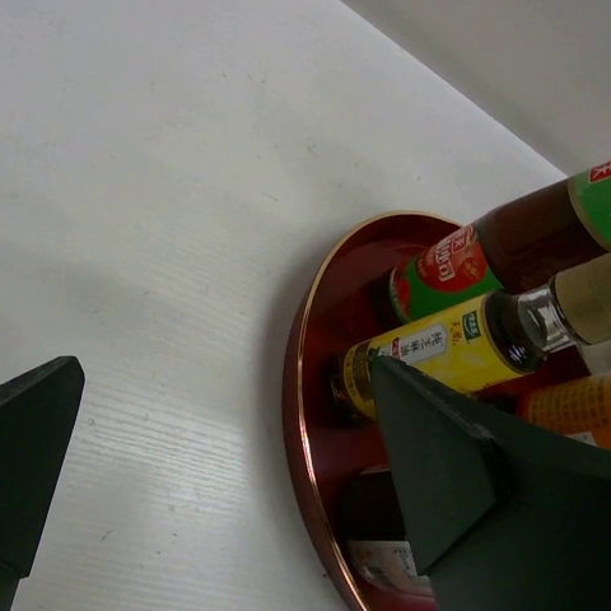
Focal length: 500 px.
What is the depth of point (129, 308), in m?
0.239
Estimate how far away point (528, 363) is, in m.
0.197
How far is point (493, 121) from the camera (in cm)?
53.9
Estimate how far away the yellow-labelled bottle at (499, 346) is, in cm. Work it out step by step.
Physical size ≈ 3.6 cm
Opposite edges: (482, 295), (510, 378)
Apparent size = sqrt((510 - 482)^2 + (378 - 295)^2) = 88 px
Depth = focal length * physical size / apparent size = 500 * 3.6 / 88 = 20.5 cm
